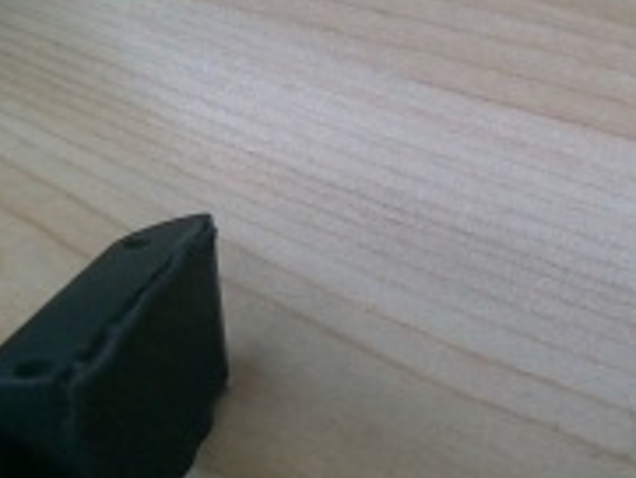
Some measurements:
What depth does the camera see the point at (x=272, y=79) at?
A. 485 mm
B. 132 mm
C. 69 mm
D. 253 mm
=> B
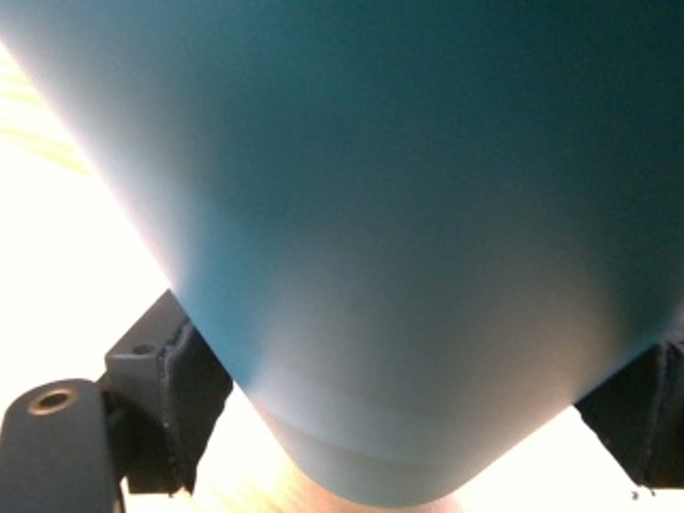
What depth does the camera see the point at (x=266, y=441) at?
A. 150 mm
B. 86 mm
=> A
